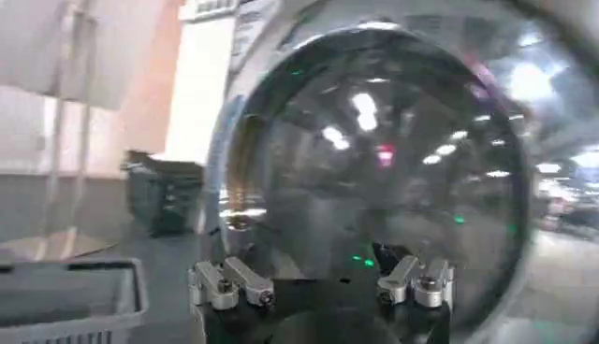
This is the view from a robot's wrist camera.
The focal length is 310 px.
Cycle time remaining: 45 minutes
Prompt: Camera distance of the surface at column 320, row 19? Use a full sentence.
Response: The surface at column 320, row 19 appears at a camera distance of 45.7 cm.

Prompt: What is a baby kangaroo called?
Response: A joey

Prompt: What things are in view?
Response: Round glossy door, gripper, plastic basket, dark bin

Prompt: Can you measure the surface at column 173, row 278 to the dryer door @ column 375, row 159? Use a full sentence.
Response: The direct distance between the surface at column 173, row 278 and the dryer door @ column 375, row 159 works out to 103.9 cm.

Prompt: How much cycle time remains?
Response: There are 45 minutes of cycle time remaining.

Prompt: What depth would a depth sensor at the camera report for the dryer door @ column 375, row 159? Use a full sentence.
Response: In this image, the depth of the dryer door @ column 375, row 159 is roughly 48.0 cm.

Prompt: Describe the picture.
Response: A robot gripper is in front of a large, round, dark glossy door that reflects a brightly lit room, with a plastic basket at the lower left.

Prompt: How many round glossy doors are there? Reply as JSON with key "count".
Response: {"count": 1}

